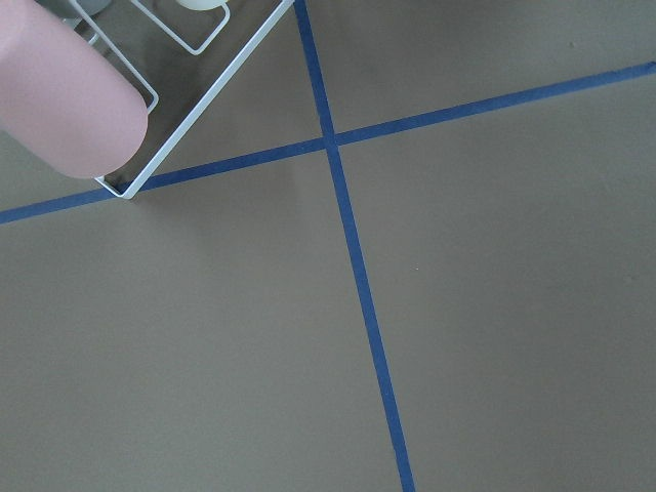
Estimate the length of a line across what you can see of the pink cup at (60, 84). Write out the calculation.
Actual size ≈ 6.9 cm
Endpoints: (15, 138), (91, 48)
Apparent size = √((91 - 15)² + (138 - 48)²) = 118 px
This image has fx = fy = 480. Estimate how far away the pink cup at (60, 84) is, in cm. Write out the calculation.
Depth = focal length × actual size / apparent size = 480 × 6.9 / 118 = 28.1 cm
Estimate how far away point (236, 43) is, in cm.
38.5
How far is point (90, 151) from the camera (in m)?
0.30
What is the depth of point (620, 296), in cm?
37.3
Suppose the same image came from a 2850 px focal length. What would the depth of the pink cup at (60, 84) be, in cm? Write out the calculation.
Depth = focal length × actual size / apparent size = 2850 × 6.9 / 118 = 166.7 cm
